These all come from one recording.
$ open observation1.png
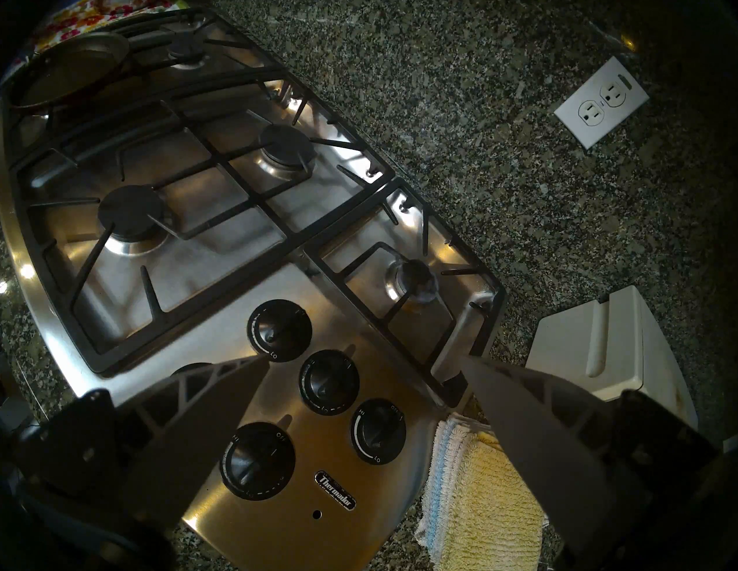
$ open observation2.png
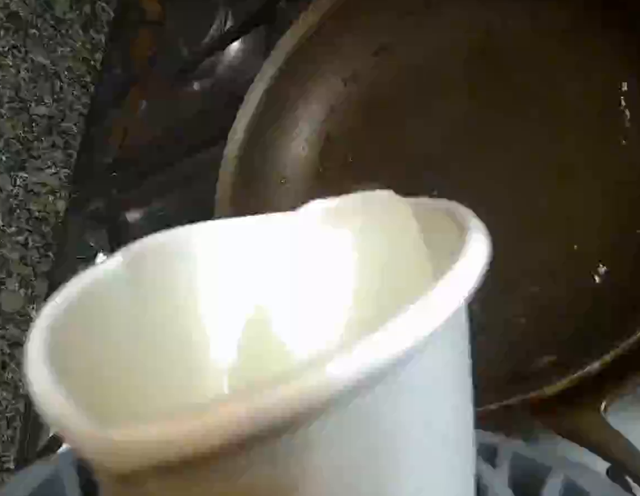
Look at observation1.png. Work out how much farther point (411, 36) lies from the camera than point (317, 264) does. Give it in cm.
5.4cm
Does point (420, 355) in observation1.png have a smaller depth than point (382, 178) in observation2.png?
nope
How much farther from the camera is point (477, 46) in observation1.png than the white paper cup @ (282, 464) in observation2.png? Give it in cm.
27.8cm
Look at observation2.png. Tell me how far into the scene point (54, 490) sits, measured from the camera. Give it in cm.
8.2cm
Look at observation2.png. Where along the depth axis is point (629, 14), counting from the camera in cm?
18.3cm
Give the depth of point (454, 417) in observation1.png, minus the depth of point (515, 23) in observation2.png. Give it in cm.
11.0cm
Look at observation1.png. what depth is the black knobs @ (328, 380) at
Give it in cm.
28.7cm
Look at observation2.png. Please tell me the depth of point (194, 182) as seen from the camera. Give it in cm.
35.8cm
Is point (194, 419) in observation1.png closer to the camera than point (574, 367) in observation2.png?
yep
